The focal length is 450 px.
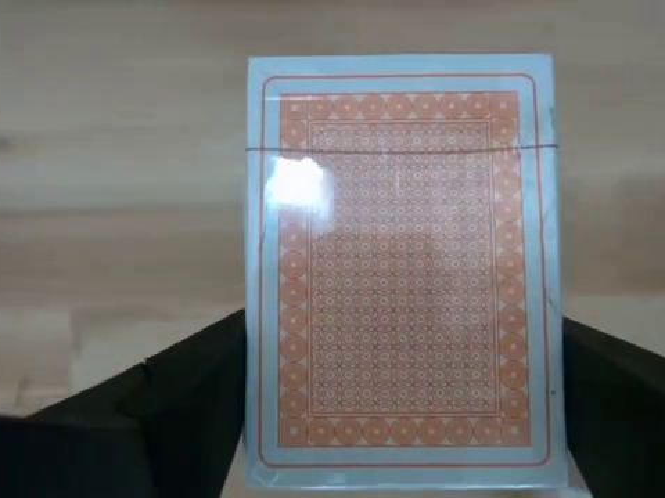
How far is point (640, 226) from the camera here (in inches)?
5.81

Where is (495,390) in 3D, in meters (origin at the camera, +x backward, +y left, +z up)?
(-0.085, -0.032, -0.028)

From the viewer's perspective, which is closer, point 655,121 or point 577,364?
point 577,364

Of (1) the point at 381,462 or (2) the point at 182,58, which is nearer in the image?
(1) the point at 381,462

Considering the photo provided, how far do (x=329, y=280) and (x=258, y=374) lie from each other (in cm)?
2.3

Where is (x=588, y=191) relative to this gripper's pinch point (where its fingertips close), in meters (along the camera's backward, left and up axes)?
(-0.041, -0.071, 0.039)

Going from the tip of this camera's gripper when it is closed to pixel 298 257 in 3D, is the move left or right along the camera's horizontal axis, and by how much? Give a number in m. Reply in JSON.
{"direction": "left", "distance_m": 0.024}

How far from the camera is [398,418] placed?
8.7 cm

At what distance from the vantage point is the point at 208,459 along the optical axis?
0.079 meters

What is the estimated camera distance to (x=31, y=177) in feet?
0.524

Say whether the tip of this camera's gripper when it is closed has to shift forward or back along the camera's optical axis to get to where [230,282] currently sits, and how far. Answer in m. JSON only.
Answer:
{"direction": "forward", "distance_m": 0.046}

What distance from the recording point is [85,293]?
0.513ft

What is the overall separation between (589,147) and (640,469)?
115 millimetres

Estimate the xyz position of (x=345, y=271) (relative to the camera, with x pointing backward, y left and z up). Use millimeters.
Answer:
(-91, -3, -5)

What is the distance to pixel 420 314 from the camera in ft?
0.290

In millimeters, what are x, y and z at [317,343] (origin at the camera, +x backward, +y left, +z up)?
(-90, 3, -19)

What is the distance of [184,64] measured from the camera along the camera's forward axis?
0.159 m

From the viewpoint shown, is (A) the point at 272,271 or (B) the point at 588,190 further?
(B) the point at 588,190

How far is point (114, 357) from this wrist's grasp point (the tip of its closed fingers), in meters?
0.103

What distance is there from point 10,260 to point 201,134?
7.8 centimetres

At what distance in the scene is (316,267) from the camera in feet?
0.301

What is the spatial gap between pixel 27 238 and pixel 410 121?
0.139 m

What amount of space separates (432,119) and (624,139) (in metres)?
0.099

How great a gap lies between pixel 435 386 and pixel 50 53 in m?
0.169

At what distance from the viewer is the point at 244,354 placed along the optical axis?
93mm
